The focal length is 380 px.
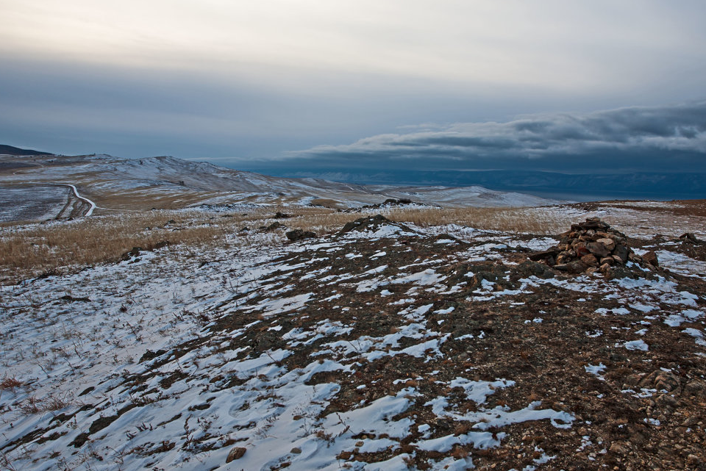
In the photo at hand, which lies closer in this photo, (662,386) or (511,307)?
(662,386)

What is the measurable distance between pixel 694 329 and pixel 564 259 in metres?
3.93

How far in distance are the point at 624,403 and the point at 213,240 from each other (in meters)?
22.5

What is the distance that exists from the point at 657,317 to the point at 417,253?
24.6 feet

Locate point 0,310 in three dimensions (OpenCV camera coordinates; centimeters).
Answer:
(-1124, 244, 1282)

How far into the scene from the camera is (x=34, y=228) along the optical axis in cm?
3553

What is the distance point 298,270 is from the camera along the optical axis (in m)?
14.3

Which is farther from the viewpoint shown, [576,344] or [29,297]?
[29,297]

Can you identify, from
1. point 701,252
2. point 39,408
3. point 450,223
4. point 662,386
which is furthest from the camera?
point 450,223

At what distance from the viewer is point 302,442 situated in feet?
16.0

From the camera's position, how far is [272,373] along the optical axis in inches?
272

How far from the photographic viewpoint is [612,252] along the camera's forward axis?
985 centimetres

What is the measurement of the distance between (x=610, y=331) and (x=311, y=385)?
547cm

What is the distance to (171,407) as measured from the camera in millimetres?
6527

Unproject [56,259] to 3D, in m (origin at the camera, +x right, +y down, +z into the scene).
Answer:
(-15.05, 1.30, 20.29)

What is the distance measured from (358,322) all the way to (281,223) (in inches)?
855

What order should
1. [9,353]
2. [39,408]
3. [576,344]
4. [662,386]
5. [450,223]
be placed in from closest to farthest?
[662,386] → [576,344] → [39,408] → [9,353] → [450,223]

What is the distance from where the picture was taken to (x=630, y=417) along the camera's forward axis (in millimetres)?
4386

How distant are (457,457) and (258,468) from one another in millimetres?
2396

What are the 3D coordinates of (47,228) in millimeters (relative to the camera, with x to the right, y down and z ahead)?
(-27148, -557, 35679)

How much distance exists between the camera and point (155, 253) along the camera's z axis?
20250 millimetres

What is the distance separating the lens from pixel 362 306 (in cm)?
937

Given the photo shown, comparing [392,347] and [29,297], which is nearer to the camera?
[392,347]
